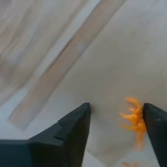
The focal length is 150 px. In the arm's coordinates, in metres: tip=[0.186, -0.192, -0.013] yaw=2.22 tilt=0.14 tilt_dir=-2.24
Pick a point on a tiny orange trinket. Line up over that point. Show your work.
Tiny orange trinket: pixel (135, 121)
Where the gripper would land: (119, 110)
Gap right in the picture: about 0.012 m
Gap up in the picture: about -0.008 m
Picture right, in the arm's axes = (cos(yaw), sin(yaw)) = (cos(2.22), sin(2.22)) = (-0.605, 0.797)
Picture up, in the arm's axes = (-sin(yaw), cos(yaw)) = (-0.797, -0.605)
Move = gap right * picture right + gap up * picture up = 0.012 * (-0.605, 0.797) + (-0.008) * (-0.797, -0.605) = (-0.001, 0.014) m
Target = tip + move = (0.186, -0.192) + (-0.001, 0.014) = (0.185, -0.178) m
Distance to move = sqrt((-0.001)^2 + 0.014^2) = 0.014 m
Already lined up (within 0.02 m)? 0.014 < 0.02, so yes
